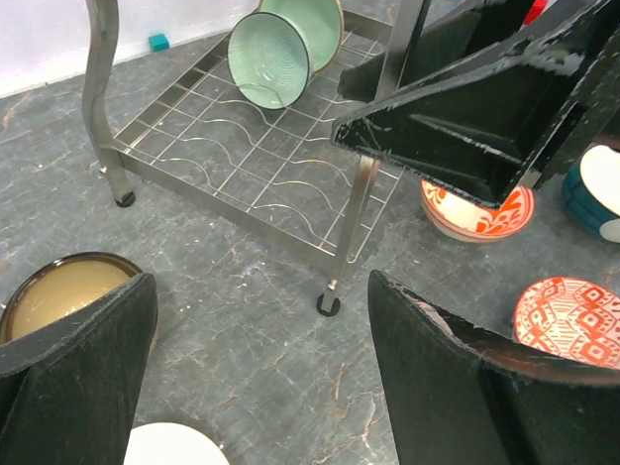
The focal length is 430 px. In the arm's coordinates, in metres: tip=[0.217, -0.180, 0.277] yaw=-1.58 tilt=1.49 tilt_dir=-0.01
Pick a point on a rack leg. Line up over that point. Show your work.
Rack leg: at (328, 305)
Where the gripper would land: (259, 426)
Offset right in the image: about 0.065 m
Offset up in the image: about 0.103 m
Image right, in the arm's axes = (cos(yaw), sin(yaw)) = (cos(-1.58), sin(-1.58)) = (-0.009, -1.000)
Image up, in the arm's axes = (-sin(yaw), cos(yaw)) = (1.000, -0.009)
Move = offset right * image right + offset up * image up = 0.065 * (-0.009, -1.000) + 0.103 * (1.000, -0.009) = (0.102, -0.066) m
New position = tip + move = (0.217, -0.180) + (0.102, -0.066) = (0.319, -0.246) m
Distance to move = sqrt(0.102^2 + (-0.066)^2) = 0.121 m
Lined up already (within 0.02 m)? 0.121 >= 0.02, so no
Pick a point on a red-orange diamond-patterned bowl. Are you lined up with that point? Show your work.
Red-orange diamond-patterned bowl: at (575, 321)
Where the gripper would land: (259, 426)
Offset right in the image: about 0.301 m
Offset up in the image: about 0.086 m
Image right, in the arm's axes = (cos(yaw), sin(yaw)) = (cos(-1.58), sin(-1.58)) = (-0.009, -1.000)
Image up, in the arm's axes = (-sin(yaw), cos(yaw)) = (1.000, -0.009)
Move = offset right * image right + offset up * image up = 0.301 * (-0.009, -1.000) + 0.086 * (1.000, -0.009) = (0.083, -0.302) m
New position = tip + move = (0.217, -0.180) + (0.083, -0.302) = (0.300, -0.482) m
Distance to move = sqrt(0.083^2 + (-0.302)^2) = 0.313 m
Lined up (within 0.02 m)? 0.313 >= 0.02, so no
